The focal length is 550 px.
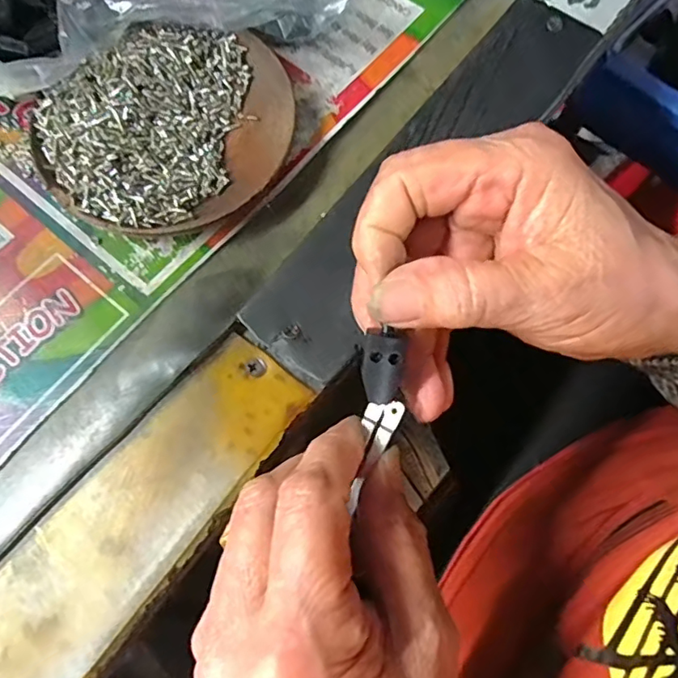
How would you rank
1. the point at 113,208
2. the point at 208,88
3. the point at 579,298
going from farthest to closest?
the point at 208,88, the point at 113,208, the point at 579,298

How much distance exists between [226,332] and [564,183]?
0.459ft

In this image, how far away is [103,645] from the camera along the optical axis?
19.4cm

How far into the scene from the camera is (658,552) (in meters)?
0.22

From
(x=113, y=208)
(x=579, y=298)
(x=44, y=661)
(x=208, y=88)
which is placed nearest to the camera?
(x=579, y=298)

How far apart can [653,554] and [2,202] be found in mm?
317

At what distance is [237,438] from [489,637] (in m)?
0.15

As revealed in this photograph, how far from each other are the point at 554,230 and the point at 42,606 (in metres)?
0.22

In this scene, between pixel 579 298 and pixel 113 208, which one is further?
pixel 113 208

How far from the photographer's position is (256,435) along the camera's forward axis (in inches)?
8.80

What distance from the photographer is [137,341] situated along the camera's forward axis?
22.8 centimetres

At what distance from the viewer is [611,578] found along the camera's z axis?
0.741 ft

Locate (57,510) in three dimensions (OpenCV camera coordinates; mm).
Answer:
(-107, 65, 209)

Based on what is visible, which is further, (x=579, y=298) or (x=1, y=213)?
(x=1, y=213)

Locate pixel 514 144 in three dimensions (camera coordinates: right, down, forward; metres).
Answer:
(0.053, -0.058, 0.165)

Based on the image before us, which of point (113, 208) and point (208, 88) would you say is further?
point (208, 88)

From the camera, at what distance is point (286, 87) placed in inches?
9.95

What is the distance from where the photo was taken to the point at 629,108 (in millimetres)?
375

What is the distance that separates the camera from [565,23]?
278 mm

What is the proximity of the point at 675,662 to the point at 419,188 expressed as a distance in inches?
6.70

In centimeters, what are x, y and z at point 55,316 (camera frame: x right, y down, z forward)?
(-12.1, -0.9, 23.4)

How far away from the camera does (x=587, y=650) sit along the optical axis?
207 millimetres

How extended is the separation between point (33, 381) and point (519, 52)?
271 mm
